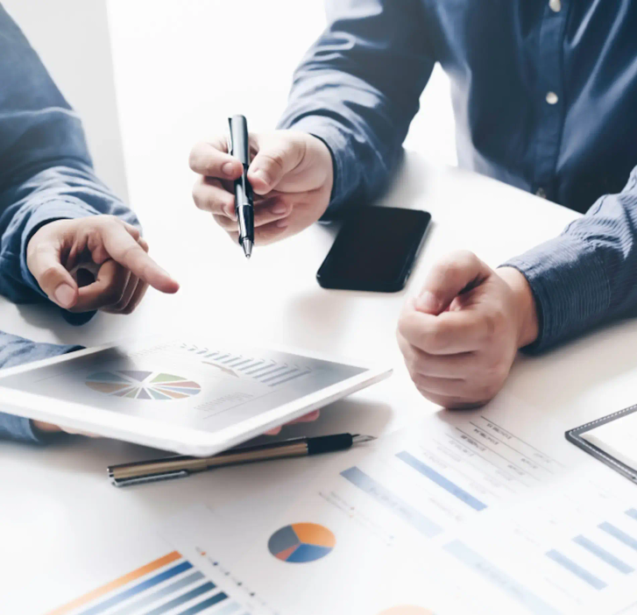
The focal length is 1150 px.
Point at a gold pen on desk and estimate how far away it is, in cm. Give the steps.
Position in the image: (230, 457)
Edges: (109, 476), (371, 436)
Size in pixels = √((371 - 109)² + (476 - 436)²) = 265 px
Actual size ≈ 14.0 cm
Depth = focal length · actual size / size in pixels = 1150 · 14.0 / 265 = 60.8 cm
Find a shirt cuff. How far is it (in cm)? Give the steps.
Position in the image: (564, 288)
Edges: (562, 236), (566, 338)
Size in pixels = √((566 - 562)² + (338 - 236)²) = 102 px
Actual size ≈ 6.4 cm
Depth = focal length · actual size / size in pixels = 1150 · 6.4 / 102 = 72.2 cm
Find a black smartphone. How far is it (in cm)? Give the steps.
Position in the image: (375, 250)
Edges: (322, 286), (429, 214)
Size in pixels = √((429 - 322)² + (286 - 214)²) = 129 px
Actual size ≈ 9.5 cm
Depth = focal length · actual size / size in pixels = 1150 · 9.5 / 129 = 84.7 cm
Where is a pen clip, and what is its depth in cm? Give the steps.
Position in the image: (149, 478)
Edges: (112, 484), (189, 472)
Size in pixels = √((189 - 112)² + (484 - 472)²) = 78 px
Actual size ≈ 4.0 cm
Depth = focal length · actual size / size in pixels = 1150 · 4.0 / 78 = 59.0 cm
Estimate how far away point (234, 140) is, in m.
0.83
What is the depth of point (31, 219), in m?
0.84
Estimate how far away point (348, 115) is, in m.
0.99
